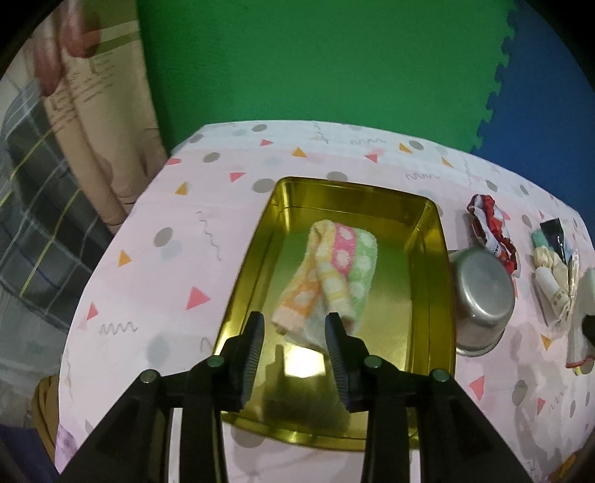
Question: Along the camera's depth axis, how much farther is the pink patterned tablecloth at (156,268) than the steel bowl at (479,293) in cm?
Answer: 8.3

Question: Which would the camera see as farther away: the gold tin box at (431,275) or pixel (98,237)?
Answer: pixel (98,237)

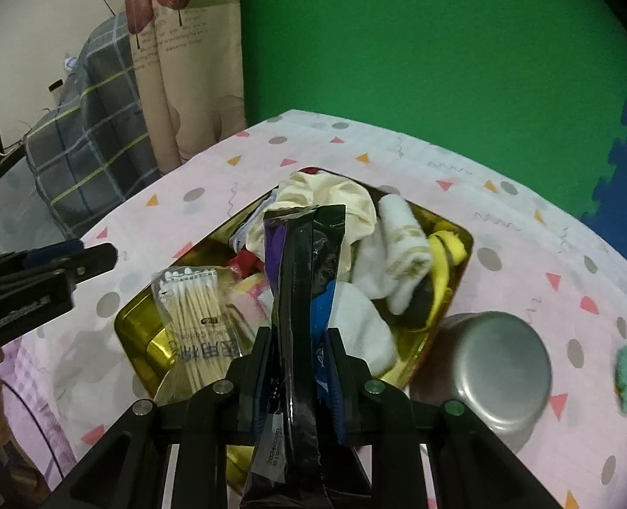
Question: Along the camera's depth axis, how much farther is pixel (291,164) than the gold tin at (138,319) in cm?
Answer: 19.2

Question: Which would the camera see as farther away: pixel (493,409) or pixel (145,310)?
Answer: pixel (145,310)

